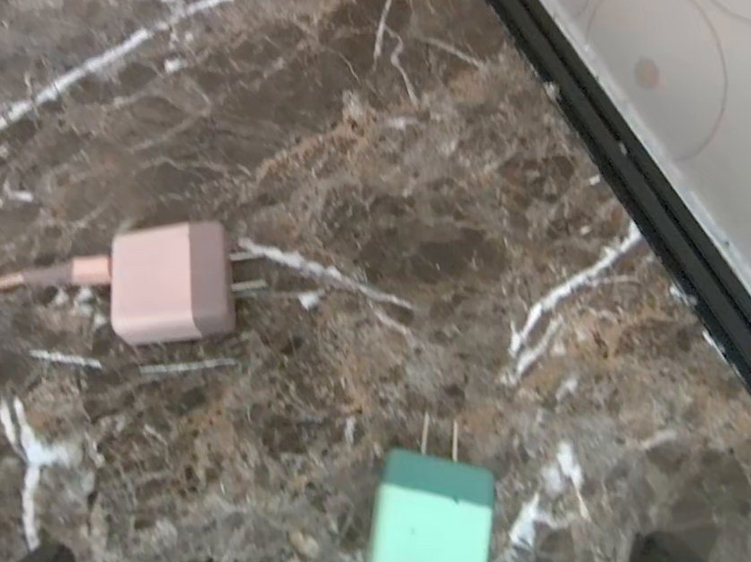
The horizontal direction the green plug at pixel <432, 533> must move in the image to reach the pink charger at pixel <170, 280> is left.
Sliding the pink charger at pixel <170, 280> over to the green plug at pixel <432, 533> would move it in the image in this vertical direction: down.
